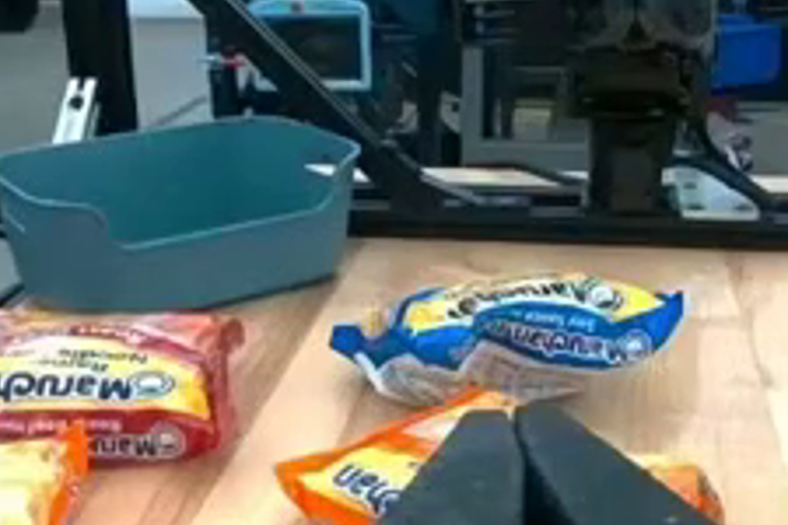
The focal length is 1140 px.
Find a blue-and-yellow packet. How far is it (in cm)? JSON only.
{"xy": [516, 337], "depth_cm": 48.3}
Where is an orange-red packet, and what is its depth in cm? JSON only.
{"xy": [120, 372], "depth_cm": 48.7}
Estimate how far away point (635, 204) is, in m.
0.74
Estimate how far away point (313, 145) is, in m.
0.73
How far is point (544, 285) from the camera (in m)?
0.50
